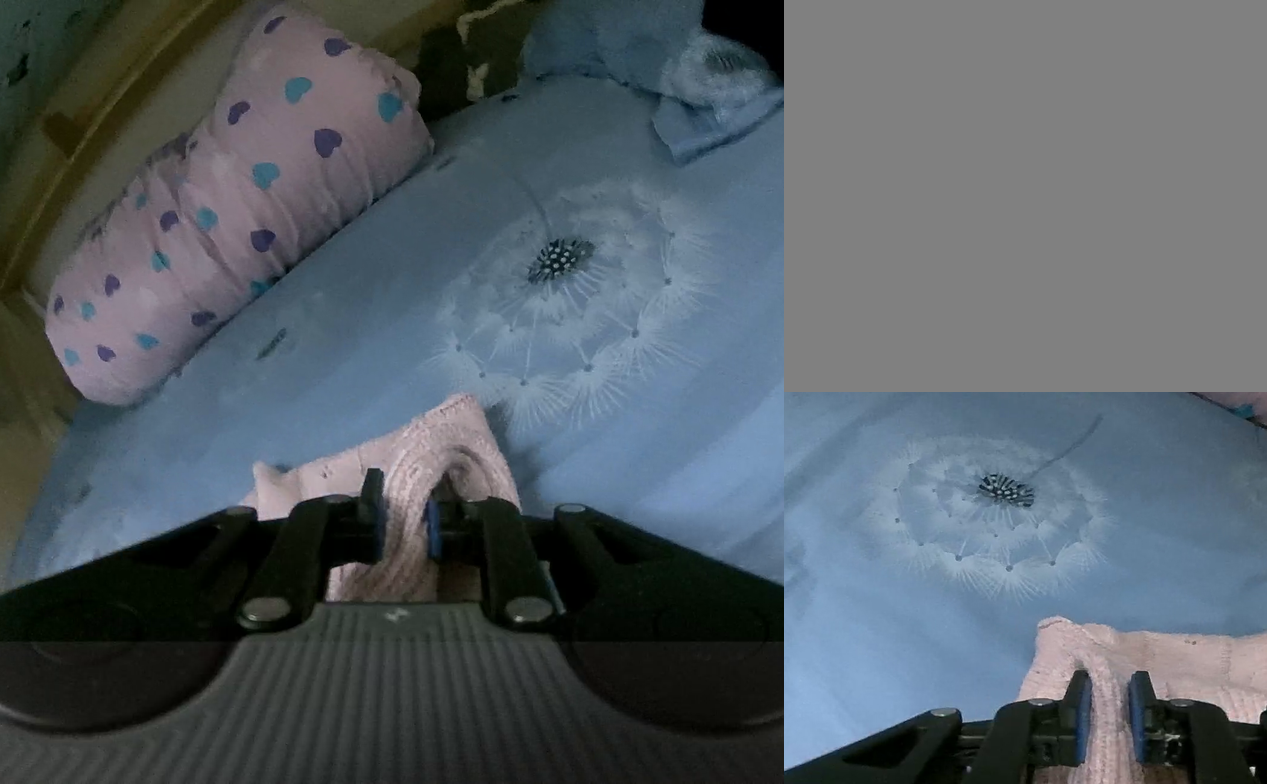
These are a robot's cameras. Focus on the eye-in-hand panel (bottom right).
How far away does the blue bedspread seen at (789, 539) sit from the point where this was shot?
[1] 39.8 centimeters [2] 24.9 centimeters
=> 2
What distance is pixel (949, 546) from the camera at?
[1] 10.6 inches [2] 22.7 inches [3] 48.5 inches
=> 1
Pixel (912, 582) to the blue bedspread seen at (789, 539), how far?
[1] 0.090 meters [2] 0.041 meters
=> 1
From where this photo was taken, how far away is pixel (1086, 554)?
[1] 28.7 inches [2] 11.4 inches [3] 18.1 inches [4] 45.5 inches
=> 2
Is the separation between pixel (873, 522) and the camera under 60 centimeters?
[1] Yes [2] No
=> 1
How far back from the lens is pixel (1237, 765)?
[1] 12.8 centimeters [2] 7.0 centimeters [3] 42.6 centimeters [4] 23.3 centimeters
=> 2
